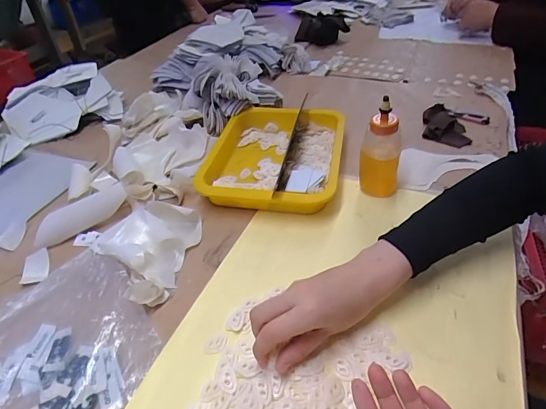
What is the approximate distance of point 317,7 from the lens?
1.42 meters

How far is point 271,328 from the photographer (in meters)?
0.33

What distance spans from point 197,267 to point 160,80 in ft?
1.73

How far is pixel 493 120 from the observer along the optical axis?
647 millimetres

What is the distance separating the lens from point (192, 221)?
49.1cm

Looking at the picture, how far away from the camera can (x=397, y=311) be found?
39.3 cm

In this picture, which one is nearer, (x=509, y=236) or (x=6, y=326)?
(x=6, y=326)

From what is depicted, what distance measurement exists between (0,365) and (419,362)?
40.0 cm

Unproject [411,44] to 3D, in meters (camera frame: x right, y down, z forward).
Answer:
(0.390, -0.451, 1.072)

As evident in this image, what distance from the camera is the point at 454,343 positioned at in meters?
0.36

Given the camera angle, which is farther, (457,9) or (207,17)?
(207,17)

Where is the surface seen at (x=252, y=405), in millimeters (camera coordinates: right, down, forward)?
(-18, 173, 325)

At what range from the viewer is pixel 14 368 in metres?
0.36

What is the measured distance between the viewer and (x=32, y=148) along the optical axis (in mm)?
700

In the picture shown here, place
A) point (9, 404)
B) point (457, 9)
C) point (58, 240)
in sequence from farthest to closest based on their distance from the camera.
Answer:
point (457, 9) > point (58, 240) > point (9, 404)

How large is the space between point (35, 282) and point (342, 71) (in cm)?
79.1

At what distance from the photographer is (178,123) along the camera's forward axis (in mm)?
695

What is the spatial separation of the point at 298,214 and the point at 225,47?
456 millimetres

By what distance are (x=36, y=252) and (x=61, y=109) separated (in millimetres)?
368

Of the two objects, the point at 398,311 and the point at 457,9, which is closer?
the point at 398,311

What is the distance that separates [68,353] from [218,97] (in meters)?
0.44

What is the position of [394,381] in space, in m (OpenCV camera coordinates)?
(0.090, 0.131, 0.281)

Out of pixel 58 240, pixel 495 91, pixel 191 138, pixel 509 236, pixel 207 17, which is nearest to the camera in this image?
pixel 509 236
